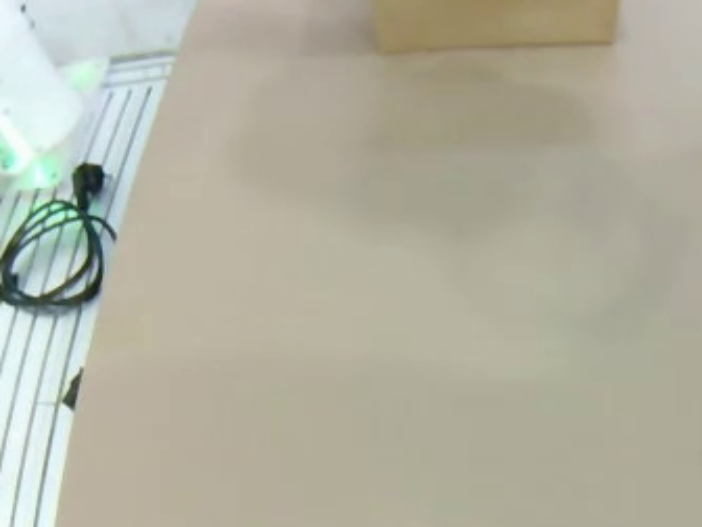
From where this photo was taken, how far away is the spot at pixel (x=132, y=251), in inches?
26.5 inches
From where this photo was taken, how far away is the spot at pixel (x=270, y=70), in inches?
30.8 inches
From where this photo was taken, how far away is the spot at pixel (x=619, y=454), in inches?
19.5 inches
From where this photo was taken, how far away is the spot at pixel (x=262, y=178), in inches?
27.4 inches
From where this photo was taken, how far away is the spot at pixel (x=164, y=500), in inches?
21.0 inches
